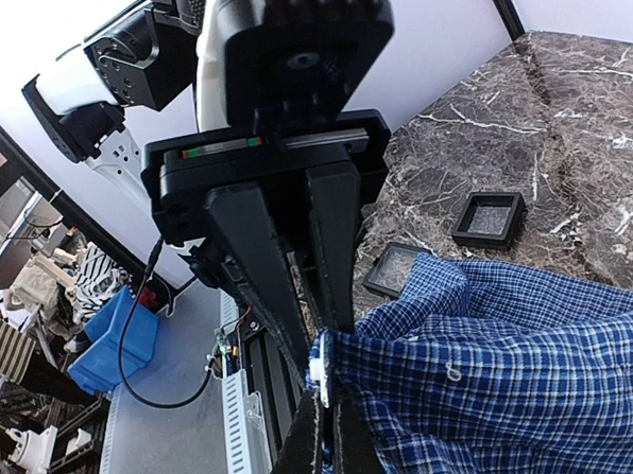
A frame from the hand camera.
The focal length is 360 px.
Should you shift left or right to be lined up with the garment located at (553, 372)? Right
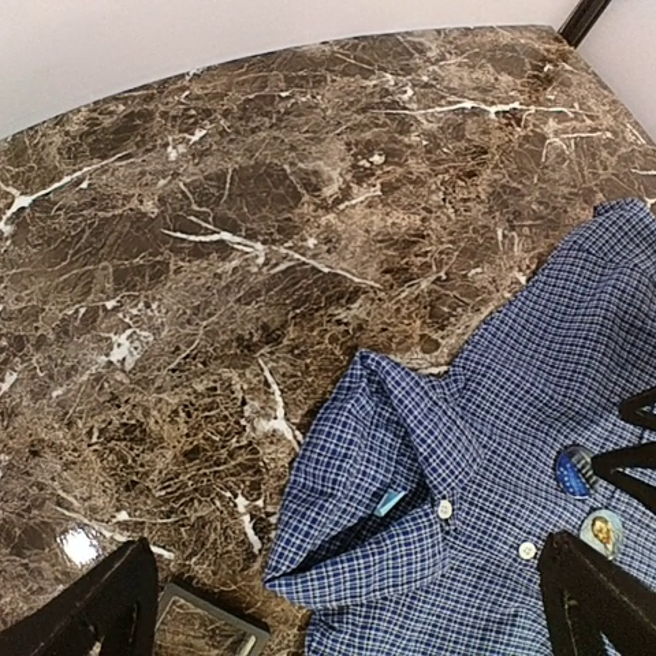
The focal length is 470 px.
Should you shift left or right to be lined up with the garment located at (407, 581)? Right
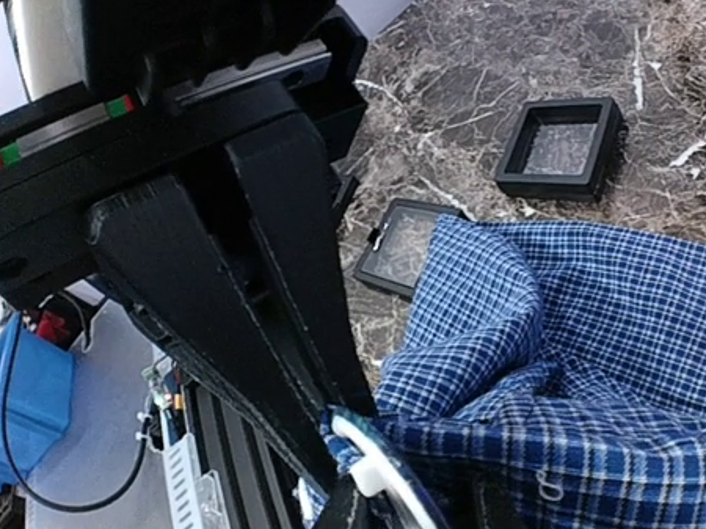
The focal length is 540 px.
Should you shift left or right to be lined up with the black square box located at (560, 157)? Right
